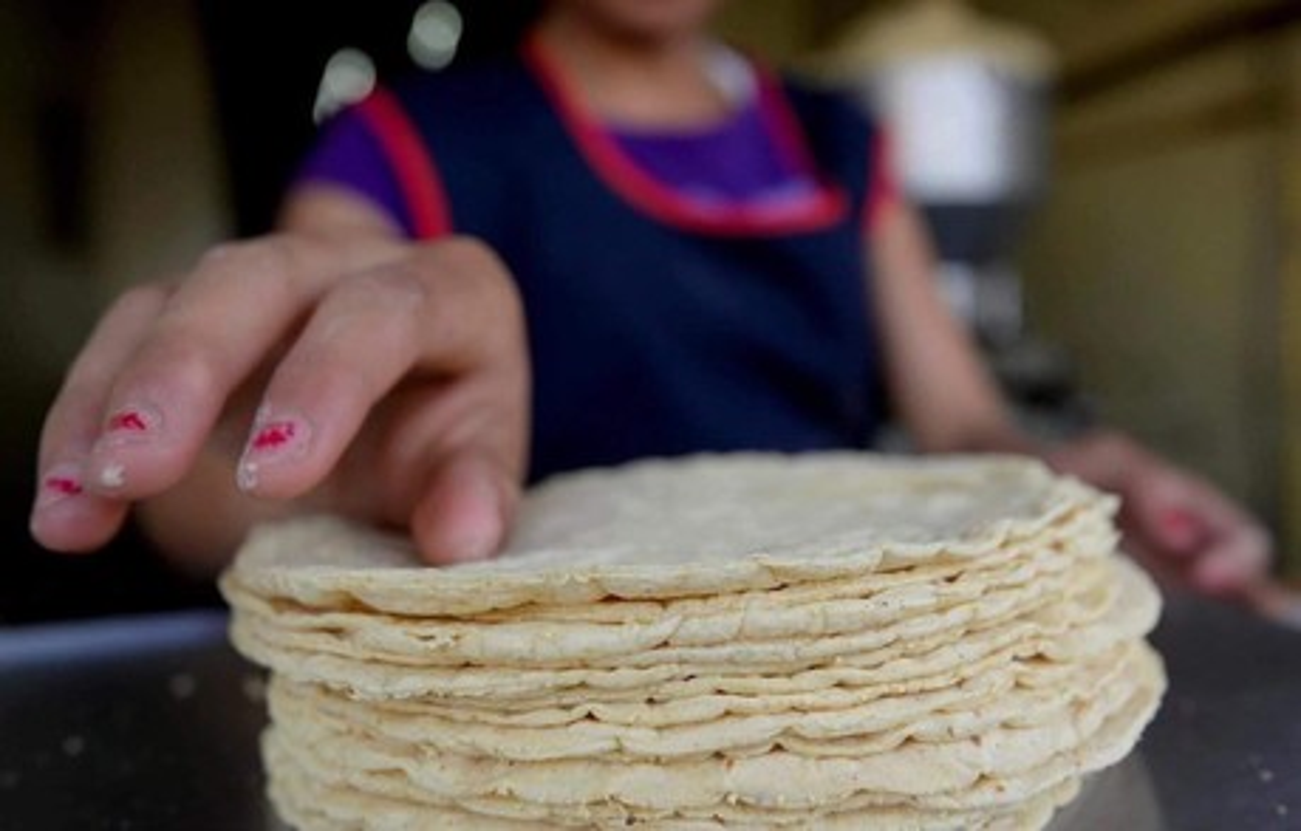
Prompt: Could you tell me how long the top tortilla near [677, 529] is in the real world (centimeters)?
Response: Approximately 14.5 cm

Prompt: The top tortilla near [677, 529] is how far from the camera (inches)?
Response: Approximately 14.7 in

